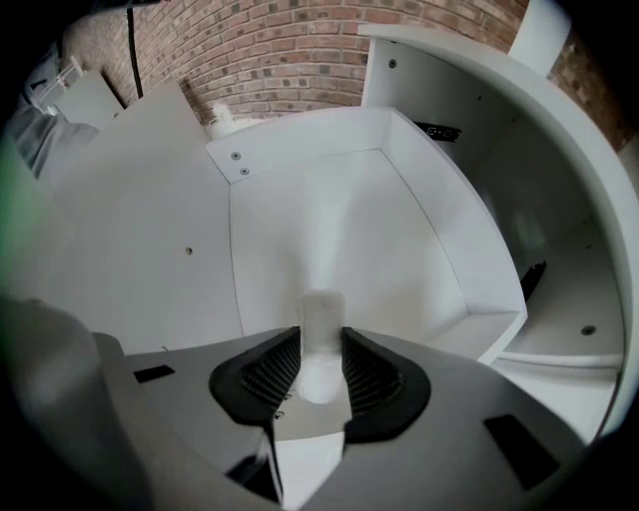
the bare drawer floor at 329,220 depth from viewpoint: 8.0 in.
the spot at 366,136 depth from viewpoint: 8.5 in.
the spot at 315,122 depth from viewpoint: 7.0 in.
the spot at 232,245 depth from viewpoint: 8.0 in.
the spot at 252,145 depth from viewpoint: 7.3 in.
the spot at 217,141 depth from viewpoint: 6.4 in.
